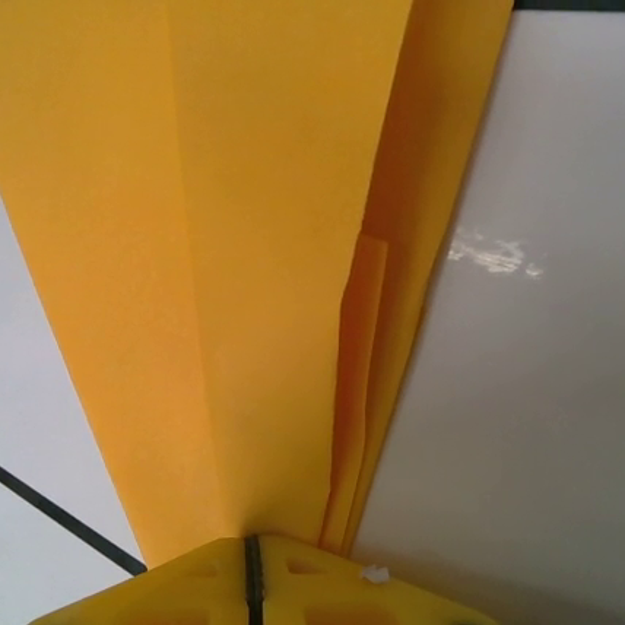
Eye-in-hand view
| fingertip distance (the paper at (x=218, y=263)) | 4.9 cm. |
